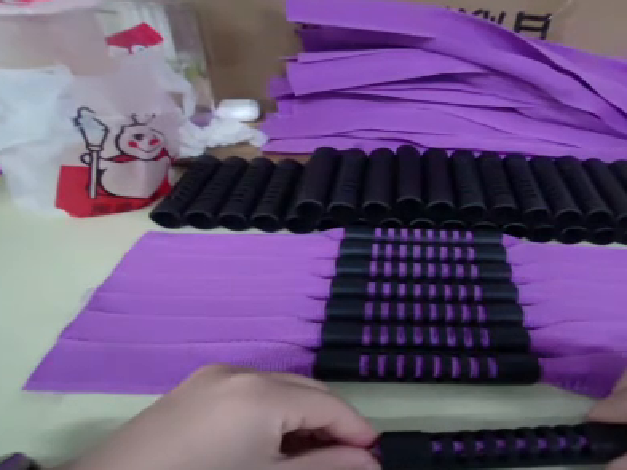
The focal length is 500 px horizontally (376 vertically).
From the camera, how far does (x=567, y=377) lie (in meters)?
0.232

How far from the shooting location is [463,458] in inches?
7.79

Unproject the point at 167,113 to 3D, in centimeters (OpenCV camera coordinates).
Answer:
(-9.8, -11.2, 39.7)

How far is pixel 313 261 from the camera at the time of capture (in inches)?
13.11

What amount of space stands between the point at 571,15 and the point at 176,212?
1.466 feet

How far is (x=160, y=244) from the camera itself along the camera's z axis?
0.380 meters

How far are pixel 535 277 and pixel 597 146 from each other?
0.252 meters

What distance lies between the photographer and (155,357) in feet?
0.912

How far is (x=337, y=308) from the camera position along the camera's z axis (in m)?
0.290

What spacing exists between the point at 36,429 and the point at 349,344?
14.8cm

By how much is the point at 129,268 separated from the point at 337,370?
174 millimetres

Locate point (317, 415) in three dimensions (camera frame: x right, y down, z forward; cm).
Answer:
(0.2, 9.3, 19.1)

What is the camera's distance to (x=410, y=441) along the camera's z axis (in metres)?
0.205

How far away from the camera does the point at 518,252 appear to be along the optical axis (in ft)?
1.084

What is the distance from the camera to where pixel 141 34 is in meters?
0.414

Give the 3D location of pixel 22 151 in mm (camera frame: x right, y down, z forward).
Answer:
(-180, -69, 377)
